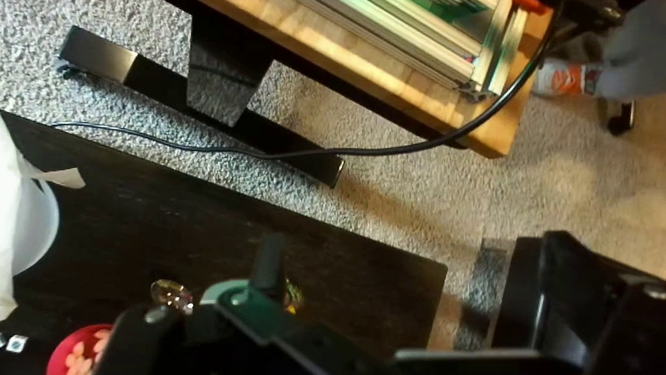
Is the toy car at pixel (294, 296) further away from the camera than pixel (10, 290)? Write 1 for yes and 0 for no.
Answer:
1
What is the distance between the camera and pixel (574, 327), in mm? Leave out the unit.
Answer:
138
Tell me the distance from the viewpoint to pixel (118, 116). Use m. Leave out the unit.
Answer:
1.075
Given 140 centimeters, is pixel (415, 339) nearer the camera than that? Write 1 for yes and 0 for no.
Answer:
1
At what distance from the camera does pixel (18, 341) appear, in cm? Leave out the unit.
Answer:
61.7
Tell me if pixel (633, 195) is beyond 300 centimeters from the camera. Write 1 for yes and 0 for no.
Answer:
0
